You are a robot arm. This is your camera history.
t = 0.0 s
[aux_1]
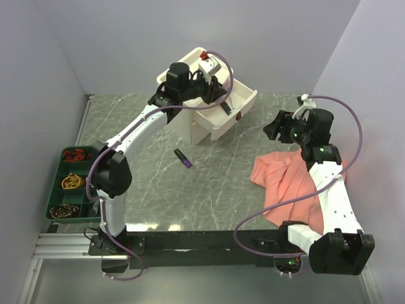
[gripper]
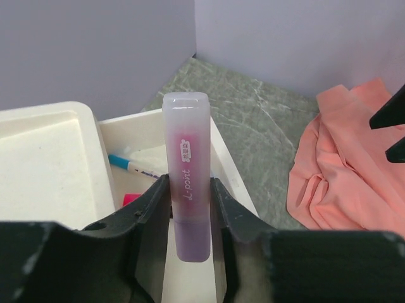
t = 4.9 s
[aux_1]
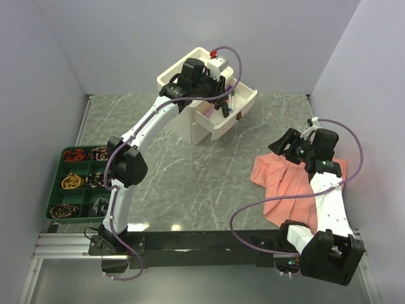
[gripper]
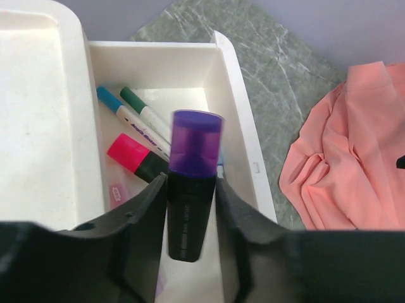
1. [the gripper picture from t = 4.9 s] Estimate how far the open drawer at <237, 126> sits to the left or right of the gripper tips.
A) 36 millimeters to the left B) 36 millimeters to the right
B
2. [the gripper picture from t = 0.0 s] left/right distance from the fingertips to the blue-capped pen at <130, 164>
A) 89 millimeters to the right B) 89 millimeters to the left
B
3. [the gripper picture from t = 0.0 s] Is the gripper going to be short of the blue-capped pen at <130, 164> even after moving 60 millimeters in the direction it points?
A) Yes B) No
A
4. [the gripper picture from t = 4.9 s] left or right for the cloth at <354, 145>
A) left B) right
B
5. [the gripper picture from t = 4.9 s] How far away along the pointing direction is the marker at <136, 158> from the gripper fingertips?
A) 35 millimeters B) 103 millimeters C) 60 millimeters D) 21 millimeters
C
